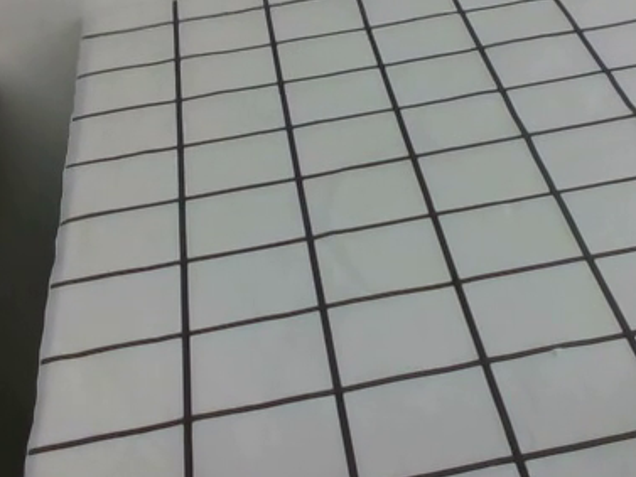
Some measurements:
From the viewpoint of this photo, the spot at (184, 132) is 50 cm away.
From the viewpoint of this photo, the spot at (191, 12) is 60 cm away.
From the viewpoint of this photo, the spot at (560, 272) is 39 cm away.
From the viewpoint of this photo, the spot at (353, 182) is 45 cm away.
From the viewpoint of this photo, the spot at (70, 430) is 36 cm away.
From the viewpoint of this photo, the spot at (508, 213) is 42 cm away.
